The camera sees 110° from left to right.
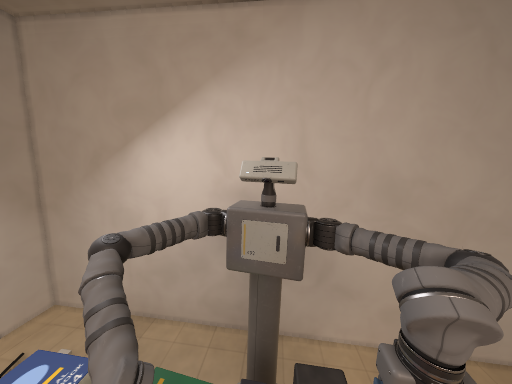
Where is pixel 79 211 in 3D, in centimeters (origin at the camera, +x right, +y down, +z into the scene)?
(-161.5, 17.8, 165.6)

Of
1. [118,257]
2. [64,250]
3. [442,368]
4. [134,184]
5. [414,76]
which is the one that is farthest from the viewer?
[64,250]

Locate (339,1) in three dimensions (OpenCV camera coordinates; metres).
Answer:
(0.554, -1.264, 1.200)

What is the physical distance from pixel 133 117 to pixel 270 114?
1113mm

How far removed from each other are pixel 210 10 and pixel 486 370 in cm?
335.8

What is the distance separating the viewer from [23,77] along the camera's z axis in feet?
5.04

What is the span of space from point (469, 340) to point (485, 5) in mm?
1990

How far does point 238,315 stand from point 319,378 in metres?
1.36

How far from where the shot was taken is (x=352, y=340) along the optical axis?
60.03 inches

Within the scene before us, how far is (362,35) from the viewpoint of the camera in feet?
3.98

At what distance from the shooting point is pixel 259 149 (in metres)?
1.39

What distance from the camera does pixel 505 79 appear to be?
3.793 feet

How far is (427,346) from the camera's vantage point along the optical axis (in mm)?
217

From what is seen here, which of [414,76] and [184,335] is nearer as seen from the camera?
[414,76]

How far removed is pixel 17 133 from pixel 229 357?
252.3 cm

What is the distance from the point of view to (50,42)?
1466 mm

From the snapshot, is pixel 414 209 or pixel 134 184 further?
pixel 134 184

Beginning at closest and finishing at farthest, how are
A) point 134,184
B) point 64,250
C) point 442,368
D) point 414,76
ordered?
point 442,368 < point 414,76 < point 134,184 < point 64,250

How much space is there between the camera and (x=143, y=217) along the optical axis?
5.214 ft

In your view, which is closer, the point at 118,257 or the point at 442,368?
the point at 442,368

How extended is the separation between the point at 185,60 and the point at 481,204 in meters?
2.38

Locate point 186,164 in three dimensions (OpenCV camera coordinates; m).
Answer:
(-0.567, -0.225, 1.477)

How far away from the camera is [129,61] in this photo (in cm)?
141.4
